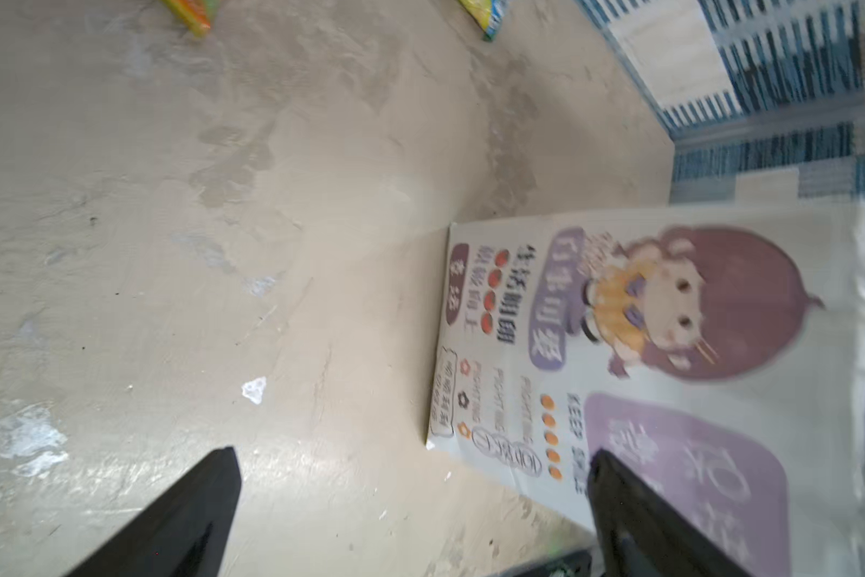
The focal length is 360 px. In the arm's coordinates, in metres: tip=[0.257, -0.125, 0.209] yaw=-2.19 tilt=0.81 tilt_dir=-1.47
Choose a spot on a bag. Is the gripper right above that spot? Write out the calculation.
Bag: pixel (700, 342)
Where the gripper would land: (227, 350)
Gap right in the image ~ 0.155 m
Gap up in the image ~ 0.016 m
Image right, in the arm's axes = (cos(yaw), sin(yaw)) = (cos(-2.19), sin(-2.19)) = (-0.580, -0.814)
Image up, in the arm's axes = (-sin(yaw), cos(yaw)) = (0.814, -0.580)
Move = gap right * image right + gap up * image up = 0.155 * (-0.580, -0.814) + 0.016 * (0.814, -0.580) = (-0.077, -0.135) m
Goal = tip + move = (0.257, -0.125) + (-0.077, -0.135) = (0.180, -0.260) m
Length of the move = sqrt((-0.077)**2 + (-0.135)**2) = 0.155 m
Lined up (within 0.02 m)? 0.155 >= 0.02, so no
